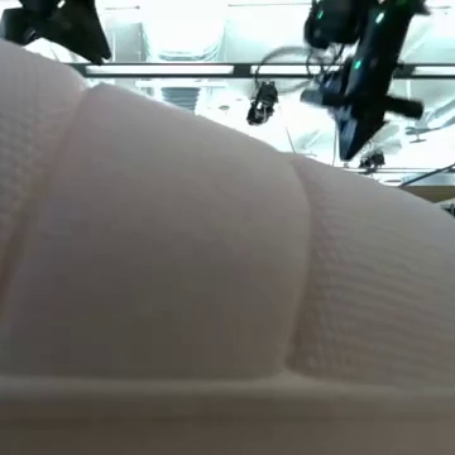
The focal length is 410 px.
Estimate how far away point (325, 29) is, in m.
0.584
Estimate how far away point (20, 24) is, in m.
0.506
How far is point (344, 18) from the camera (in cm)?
56.2
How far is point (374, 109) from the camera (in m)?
0.594
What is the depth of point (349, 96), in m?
0.575
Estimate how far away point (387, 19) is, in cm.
52.8
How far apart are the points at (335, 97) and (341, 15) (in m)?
0.125
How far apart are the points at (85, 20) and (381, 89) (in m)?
0.396
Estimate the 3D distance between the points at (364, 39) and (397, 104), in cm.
11.3
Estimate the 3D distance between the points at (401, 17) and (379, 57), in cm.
5.1
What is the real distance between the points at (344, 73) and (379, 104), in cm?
6.9
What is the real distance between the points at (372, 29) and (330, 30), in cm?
5.8
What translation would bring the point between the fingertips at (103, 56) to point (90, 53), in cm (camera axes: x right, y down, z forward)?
-1.4, 0.0, -0.7
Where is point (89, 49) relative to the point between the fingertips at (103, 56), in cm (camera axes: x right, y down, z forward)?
-1.5, -0.5, -0.7
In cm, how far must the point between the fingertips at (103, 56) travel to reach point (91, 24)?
3.9
